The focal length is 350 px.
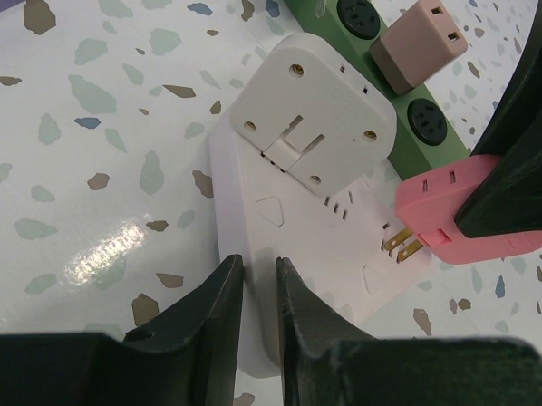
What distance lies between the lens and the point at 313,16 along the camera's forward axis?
250 mm

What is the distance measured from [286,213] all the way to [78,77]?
12.9 cm

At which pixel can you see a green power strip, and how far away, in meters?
[409, 120], 0.243 meters

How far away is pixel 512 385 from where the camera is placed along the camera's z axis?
30 mm

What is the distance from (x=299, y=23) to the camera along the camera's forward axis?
0.263 metres

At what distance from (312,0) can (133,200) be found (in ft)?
0.599

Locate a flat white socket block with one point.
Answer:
(291,220)

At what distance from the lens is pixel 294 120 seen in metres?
0.152

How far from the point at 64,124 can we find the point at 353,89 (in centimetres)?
13.9

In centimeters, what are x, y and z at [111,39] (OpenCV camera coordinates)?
(-8.9, -9.1, 19.7)

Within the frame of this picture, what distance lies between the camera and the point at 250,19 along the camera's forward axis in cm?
24.5

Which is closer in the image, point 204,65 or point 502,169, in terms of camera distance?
point 502,169

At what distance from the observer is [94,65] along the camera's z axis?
189mm

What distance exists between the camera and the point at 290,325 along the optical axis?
8.0 centimetres

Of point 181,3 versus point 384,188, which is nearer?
point 181,3

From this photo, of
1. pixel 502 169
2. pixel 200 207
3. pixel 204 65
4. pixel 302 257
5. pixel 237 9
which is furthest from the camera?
pixel 237 9

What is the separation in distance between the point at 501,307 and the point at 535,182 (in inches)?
7.78

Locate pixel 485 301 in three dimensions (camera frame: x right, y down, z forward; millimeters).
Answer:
(166, 76, 267)

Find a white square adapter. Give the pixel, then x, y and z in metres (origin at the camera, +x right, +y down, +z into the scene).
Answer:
(309, 120), at (0.016, -0.034, 0.147)

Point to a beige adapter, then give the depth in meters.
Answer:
[422,43], 0.208 meters

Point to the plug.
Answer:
(454, 211)

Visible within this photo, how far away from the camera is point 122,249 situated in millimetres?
170
